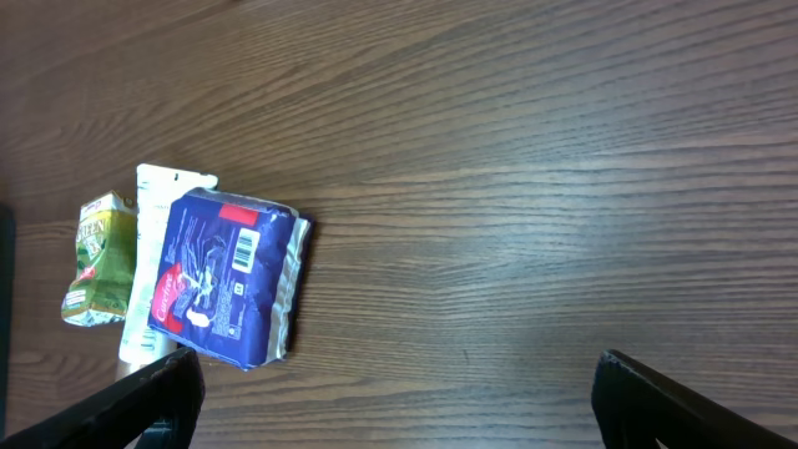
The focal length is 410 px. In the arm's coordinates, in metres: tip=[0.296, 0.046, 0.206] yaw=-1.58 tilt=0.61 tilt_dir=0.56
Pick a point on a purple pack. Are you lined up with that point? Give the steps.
Purple pack: at (237, 237)
Spot straight below the gripper: (500, 293)
Offset right in the image ≈ -0.195 m
Offset up in the image ≈ 0.039 m
Image right, in the arm's axes = (cos(yaw), sin(yaw)) = (cos(-1.58), sin(-1.58)) = (-0.009, -1.000)
Image up, in the arm's axes = (-sin(yaw), cos(yaw)) = (1.000, -0.009)
Move = offset right · image right + offset up · image up = -0.195 · (-0.009, -1.000) + 0.039 · (1.000, -0.009) = (0.041, 0.195) m
Goal = tip + move = (0.296, 0.046) + (0.041, 0.195) = (0.337, 0.241) m
Distance to move = √(0.041² + 0.195²) = 0.199 m
Lined up (within 0.02 m)? 0.199 ≥ 0.02, so no
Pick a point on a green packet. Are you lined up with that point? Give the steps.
Green packet: at (97, 294)
Spot straight below the gripper: (500, 293)
Offset right in the image ≈ -0.374 m
Offset up in the image ≈ -0.014 m
Image right, in the arm's axes = (cos(yaw), sin(yaw)) = (cos(-1.58), sin(-1.58)) = (-0.009, -1.000)
Image up, in the arm's axes = (-sin(yaw), cos(yaw)) = (1.000, -0.009)
Move = offset right · image right + offset up · image up = -0.374 · (-0.009, -1.000) + (-0.014) · (1.000, -0.009) = (-0.011, 0.374) m
Goal = tip + move = (0.296, 0.046) + (-0.011, 0.374) = (0.285, 0.420) m
Distance to move = √((-0.011)² + 0.374²) = 0.374 m
Lined up (within 0.02 m)? 0.374 ≥ 0.02, so no
